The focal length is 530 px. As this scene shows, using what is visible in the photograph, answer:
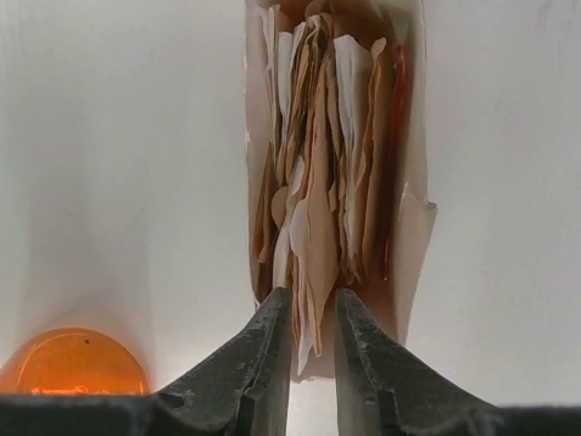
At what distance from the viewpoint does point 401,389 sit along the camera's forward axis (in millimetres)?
77

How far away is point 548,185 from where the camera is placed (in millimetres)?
297

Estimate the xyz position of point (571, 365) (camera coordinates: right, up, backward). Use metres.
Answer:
(0.175, -0.092, -0.313)

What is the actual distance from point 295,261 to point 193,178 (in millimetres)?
150

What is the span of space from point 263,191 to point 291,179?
11 millimetres

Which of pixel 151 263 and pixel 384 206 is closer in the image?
pixel 384 206

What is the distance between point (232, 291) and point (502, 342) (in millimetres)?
168

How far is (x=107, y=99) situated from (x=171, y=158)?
0.157 feet

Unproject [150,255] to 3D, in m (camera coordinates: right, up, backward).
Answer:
(-0.082, -0.022, -0.315)

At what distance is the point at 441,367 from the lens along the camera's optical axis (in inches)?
12.49

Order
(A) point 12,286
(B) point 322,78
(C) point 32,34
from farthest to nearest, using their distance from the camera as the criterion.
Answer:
1. (A) point 12,286
2. (C) point 32,34
3. (B) point 322,78

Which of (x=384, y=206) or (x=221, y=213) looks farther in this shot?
(x=221, y=213)

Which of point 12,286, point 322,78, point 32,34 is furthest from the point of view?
point 12,286

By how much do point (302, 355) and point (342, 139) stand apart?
0.074m

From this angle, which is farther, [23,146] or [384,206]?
[23,146]

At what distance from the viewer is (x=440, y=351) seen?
316mm

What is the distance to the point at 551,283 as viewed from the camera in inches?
12.03

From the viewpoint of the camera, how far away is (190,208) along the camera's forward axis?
1.016 feet

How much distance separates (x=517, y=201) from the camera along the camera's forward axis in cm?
29.9

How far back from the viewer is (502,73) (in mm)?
289

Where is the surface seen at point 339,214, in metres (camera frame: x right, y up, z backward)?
(0.017, 0.001, -0.178)

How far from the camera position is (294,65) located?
0.173m
